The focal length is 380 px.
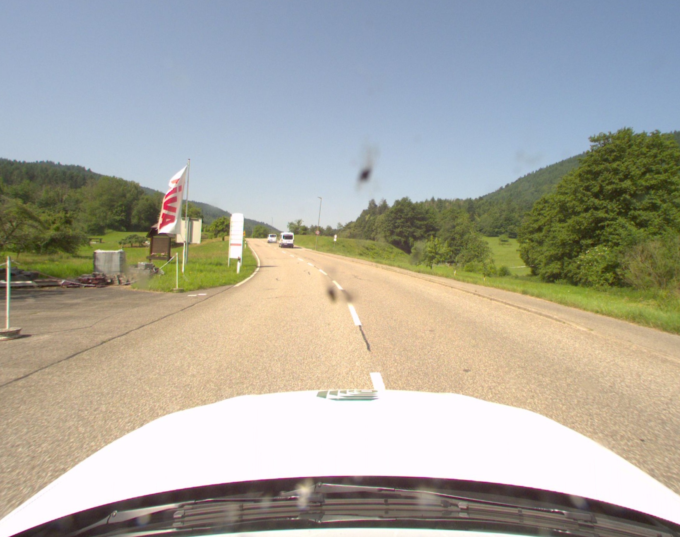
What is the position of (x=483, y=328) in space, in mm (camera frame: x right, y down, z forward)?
(2657, 1091, 7012)

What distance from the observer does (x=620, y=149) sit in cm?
4364

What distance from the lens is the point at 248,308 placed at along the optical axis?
9634 mm

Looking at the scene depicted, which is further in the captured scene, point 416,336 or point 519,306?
point 519,306

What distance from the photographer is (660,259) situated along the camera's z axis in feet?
116

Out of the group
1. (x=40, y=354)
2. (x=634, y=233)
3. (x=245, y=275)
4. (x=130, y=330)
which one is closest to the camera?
(x=40, y=354)

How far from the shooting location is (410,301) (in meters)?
10.5

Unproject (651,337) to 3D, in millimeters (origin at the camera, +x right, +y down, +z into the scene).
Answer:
(5097, 1112, 6180)

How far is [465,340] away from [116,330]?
6.25 m

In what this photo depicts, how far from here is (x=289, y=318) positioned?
8247 mm

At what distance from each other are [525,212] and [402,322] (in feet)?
214

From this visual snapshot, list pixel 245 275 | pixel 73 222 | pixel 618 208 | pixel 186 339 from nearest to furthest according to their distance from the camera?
1. pixel 186 339
2. pixel 245 275
3. pixel 618 208
4. pixel 73 222

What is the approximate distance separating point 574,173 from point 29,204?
225 ft

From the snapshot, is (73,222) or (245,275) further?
(73,222)

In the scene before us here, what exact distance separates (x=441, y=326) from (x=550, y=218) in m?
54.6

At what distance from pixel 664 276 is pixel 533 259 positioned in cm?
2472

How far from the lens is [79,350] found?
18.8 ft

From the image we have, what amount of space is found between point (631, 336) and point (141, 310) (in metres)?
10.2

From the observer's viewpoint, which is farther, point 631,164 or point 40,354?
point 631,164

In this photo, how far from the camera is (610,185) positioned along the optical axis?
4315 cm

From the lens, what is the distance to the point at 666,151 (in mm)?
41630

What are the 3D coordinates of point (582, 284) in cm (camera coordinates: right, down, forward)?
(2954, 181, 4581)

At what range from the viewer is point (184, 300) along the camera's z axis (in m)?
11.0
